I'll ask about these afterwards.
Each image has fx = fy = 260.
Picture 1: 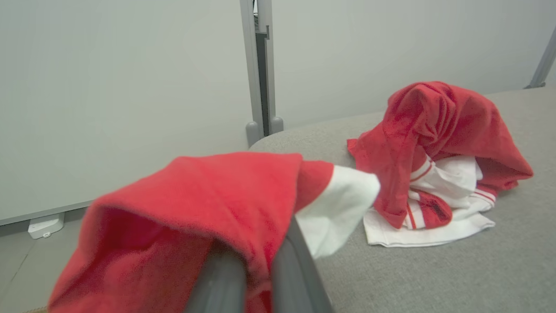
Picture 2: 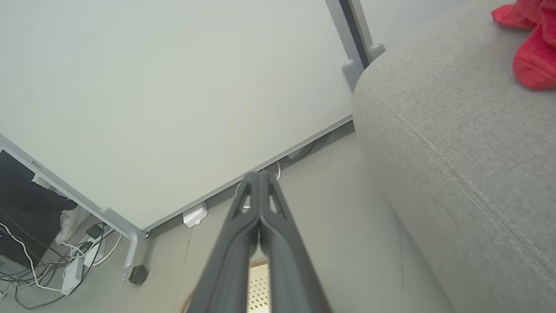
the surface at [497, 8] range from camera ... 301 millimeters
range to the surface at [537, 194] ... 179 millimeters
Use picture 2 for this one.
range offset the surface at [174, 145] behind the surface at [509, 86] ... 550 millimeters
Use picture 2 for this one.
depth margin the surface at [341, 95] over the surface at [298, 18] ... 136 millimeters
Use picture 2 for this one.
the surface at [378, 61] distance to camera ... 435 millimeters
